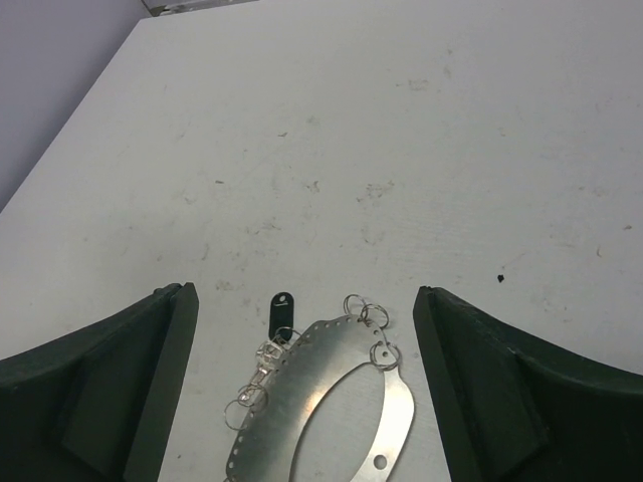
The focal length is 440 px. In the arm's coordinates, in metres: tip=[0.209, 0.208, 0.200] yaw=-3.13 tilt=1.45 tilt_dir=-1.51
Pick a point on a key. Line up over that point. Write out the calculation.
Key: pixel (282, 310)
Where the gripper would land: (415, 408)
Gap right in the image ≈ -0.107 m
Gap up in the image ≈ 0.091 m
Image right, in the arm's axes = (cos(yaw), sin(yaw)) = (cos(-3.13), sin(-3.13)) = (-1.000, -0.012)
Image up, in the arm's axes = (-sin(yaw), cos(yaw)) = (0.012, -1.000)
Move = gap right * image right + gap up * image up = -0.107 * (-1.000, -0.012) + 0.091 * (0.012, -1.000) = (0.108, -0.090) m
Goal = tip + move = (0.209, 0.208) + (0.108, -0.090) = (0.317, 0.118) m
Distance to move = sqrt(0.108^2 + (-0.090)^2) = 0.141 m
Lined up to begin with (within 0.02 m)? 0.141 >= 0.02, so no
